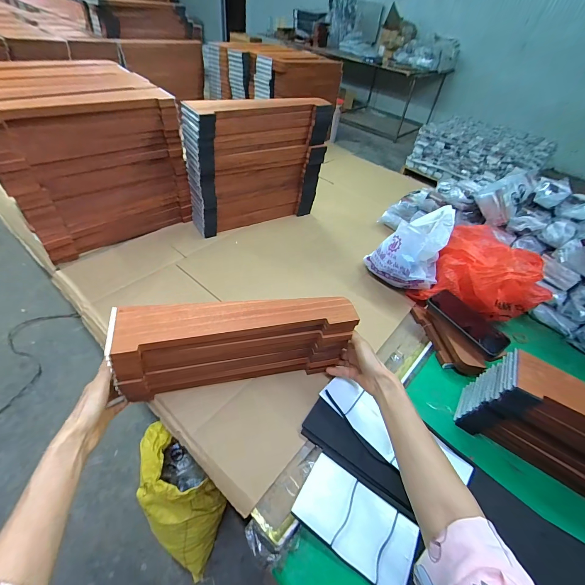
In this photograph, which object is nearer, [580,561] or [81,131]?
[580,561]

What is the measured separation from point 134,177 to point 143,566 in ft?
3.44

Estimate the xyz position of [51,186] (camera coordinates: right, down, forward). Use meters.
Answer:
(-0.480, -0.211, 0.592)

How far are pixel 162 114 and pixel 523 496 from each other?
959 millimetres

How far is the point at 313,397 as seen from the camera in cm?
52.2

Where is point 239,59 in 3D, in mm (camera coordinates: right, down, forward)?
(-213, -932, 1188)

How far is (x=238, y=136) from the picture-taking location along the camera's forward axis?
26.01 inches

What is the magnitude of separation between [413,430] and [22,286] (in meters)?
1.91

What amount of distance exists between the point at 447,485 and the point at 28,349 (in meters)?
1.56

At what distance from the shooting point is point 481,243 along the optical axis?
68.5 cm

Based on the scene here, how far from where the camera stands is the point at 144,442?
0.75 metres

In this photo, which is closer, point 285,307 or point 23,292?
point 285,307

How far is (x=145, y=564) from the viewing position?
33.02 inches

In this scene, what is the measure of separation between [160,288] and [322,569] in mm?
563

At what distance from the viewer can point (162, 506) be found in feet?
2.43

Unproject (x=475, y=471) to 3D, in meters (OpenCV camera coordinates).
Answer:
(0.284, 0.279, 0.463)

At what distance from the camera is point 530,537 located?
0.41m

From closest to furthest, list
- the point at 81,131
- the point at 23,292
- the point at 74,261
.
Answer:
the point at 81,131
the point at 74,261
the point at 23,292

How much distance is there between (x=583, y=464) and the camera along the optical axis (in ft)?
1.42

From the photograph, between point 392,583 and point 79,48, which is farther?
point 79,48

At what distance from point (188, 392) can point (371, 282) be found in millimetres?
482

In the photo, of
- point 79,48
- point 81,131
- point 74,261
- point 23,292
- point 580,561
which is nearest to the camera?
point 580,561

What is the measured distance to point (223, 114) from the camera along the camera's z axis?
604mm
